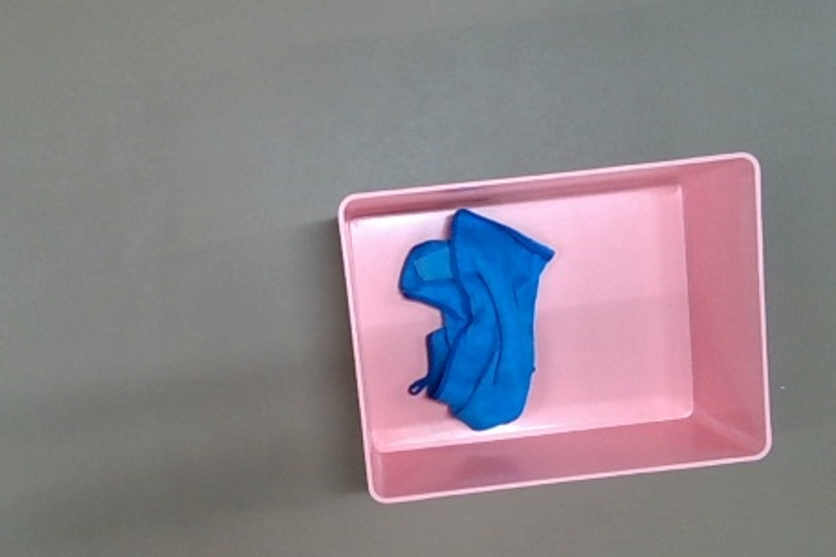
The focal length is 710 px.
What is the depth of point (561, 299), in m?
0.641
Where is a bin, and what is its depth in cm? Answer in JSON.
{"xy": [646, 308], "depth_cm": 64.2}
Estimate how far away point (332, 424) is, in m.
0.656
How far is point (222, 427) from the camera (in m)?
0.656
